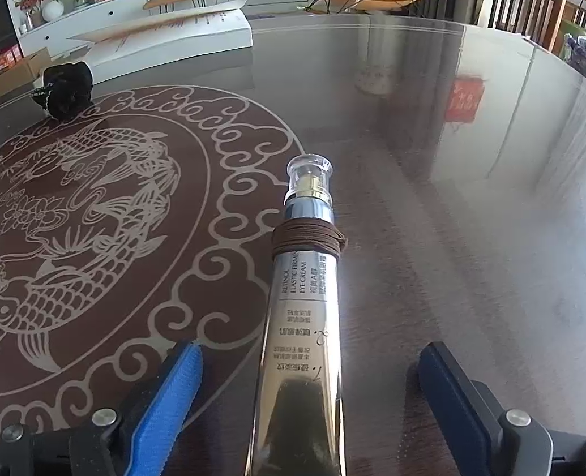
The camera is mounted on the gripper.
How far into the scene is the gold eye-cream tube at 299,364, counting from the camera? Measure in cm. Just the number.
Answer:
10.6
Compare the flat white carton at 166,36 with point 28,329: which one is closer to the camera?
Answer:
point 28,329
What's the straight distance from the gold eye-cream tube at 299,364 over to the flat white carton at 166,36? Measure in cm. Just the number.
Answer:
37.6
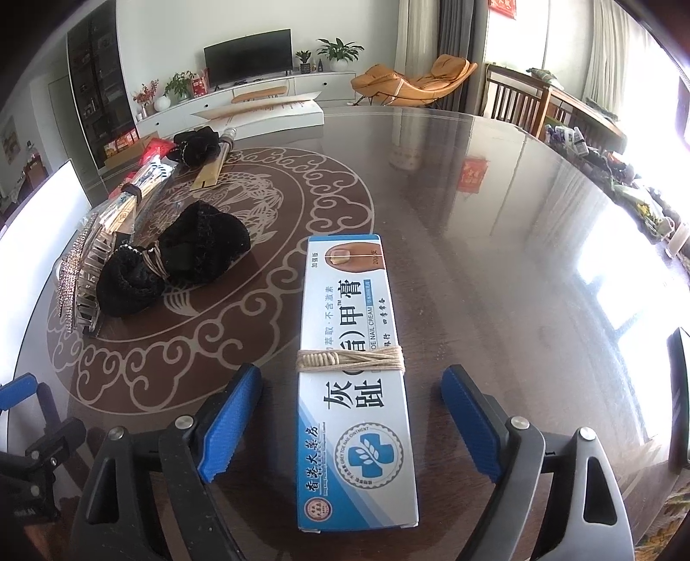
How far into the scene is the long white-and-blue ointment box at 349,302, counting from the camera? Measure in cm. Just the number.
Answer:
11.8
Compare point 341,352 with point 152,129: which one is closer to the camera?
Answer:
point 341,352
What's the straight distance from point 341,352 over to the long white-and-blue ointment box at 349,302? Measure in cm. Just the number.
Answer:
2.5
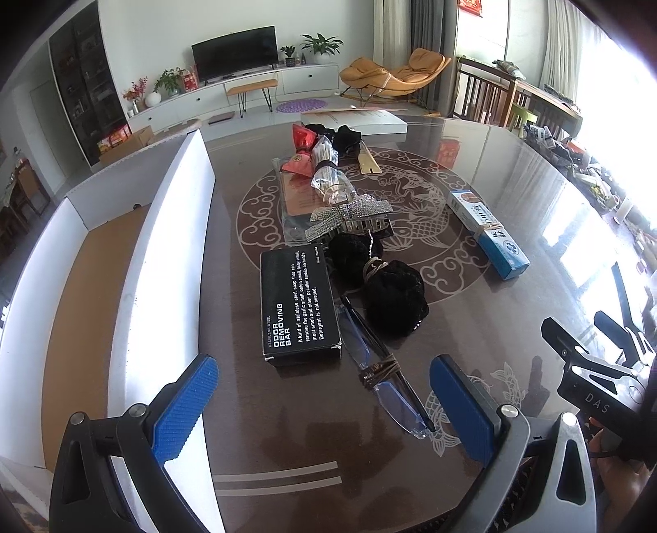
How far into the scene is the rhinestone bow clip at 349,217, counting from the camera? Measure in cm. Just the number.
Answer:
23.6
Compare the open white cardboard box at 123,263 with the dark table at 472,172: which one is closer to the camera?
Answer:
open white cardboard box
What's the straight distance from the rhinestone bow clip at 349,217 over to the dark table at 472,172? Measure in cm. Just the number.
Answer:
32.2
